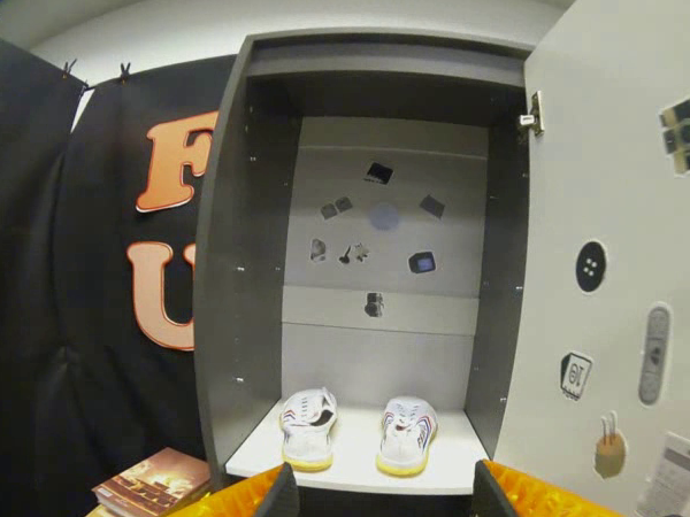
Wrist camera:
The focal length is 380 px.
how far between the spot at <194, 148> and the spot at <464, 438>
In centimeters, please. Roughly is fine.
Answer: 90 centimeters
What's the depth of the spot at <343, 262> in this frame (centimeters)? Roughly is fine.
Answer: 66 centimeters
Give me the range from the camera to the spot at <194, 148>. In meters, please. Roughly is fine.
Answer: 0.84 meters
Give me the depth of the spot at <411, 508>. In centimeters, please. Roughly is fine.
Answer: 47 centimeters
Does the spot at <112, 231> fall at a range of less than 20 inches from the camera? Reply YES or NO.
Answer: NO
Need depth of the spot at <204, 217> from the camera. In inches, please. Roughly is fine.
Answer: 15 inches
